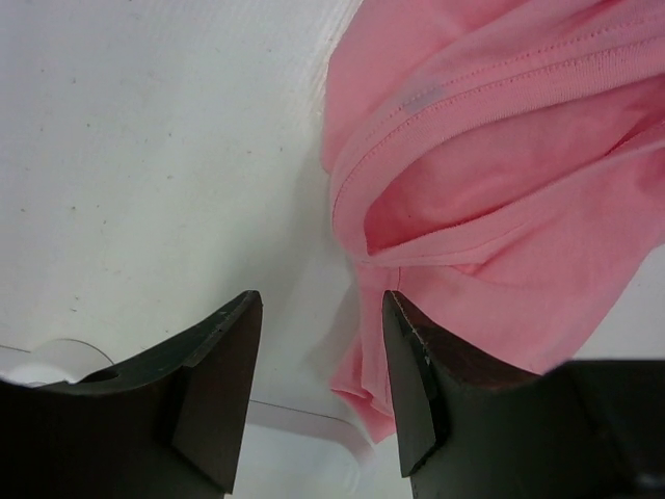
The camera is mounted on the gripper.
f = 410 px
What's farther from the viewpoint: point (397, 293) or point (543, 289)? -> point (543, 289)
Order point (462, 375) and point (371, 344) by distance to the camera: which is closest? -> point (462, 375)
Give the depth of point (619, 153) relative to the camera. Give it in meters. Roughly is fine. -> 0.17
What is the depth value of point (484, 68)? Give it in meters. Roughly is fine. -> 0.15
Where along the depth axis is point (442, 238), counting from the camera? Give it in meters. Roughly is fine. -> 0.17
